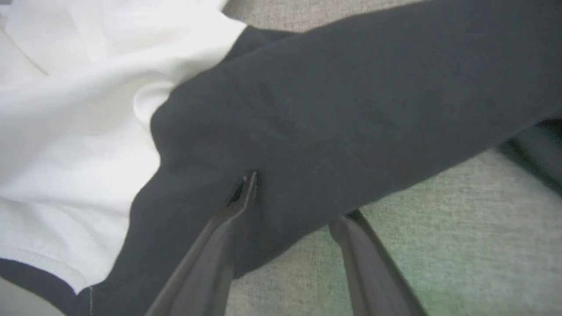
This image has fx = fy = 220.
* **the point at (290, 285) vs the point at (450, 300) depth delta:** 2.6 centimeters
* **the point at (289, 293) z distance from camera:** 11.0 centimeters
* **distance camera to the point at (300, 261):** 10.8 centimeters
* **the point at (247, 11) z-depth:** 11.6 centimeters
